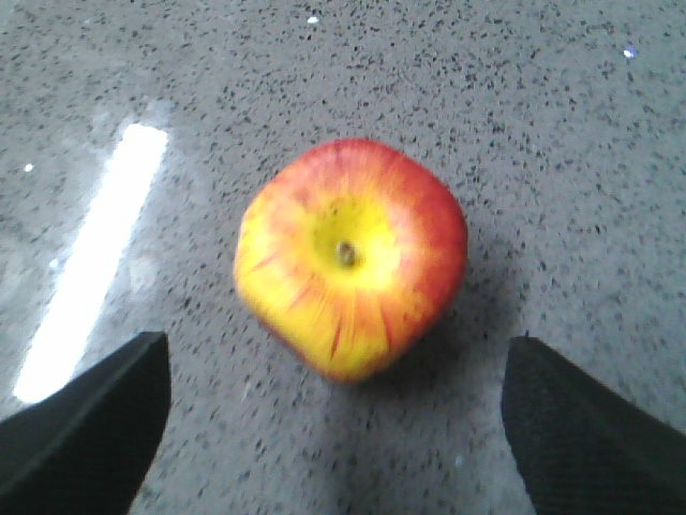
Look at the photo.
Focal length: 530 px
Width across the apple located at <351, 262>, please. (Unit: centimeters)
6.9 centimeters.
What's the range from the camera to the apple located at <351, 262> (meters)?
0.154 meters.
